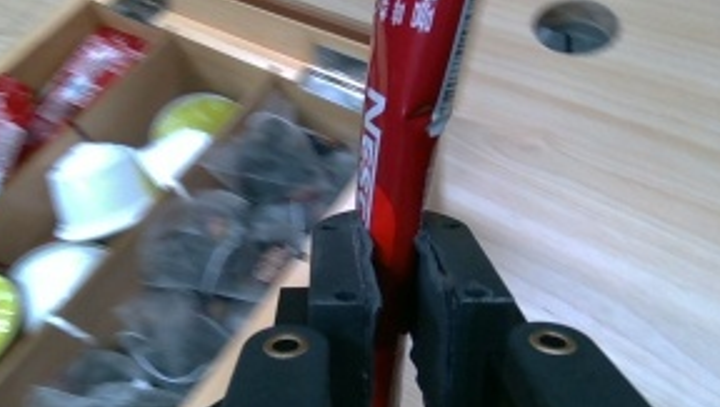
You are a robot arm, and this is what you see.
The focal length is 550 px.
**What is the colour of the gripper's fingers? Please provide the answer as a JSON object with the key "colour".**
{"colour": "black"}

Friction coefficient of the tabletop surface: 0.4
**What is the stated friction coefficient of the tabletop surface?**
The stated friction coefficient of the tabletop surface is 0.4.

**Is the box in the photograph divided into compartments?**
Yes, it is.

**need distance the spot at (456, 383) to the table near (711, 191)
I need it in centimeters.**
24.9cm.

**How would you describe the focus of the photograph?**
The photograph is somewhat blurry, particularly in the background.

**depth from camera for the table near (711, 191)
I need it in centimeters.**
26.8cm.

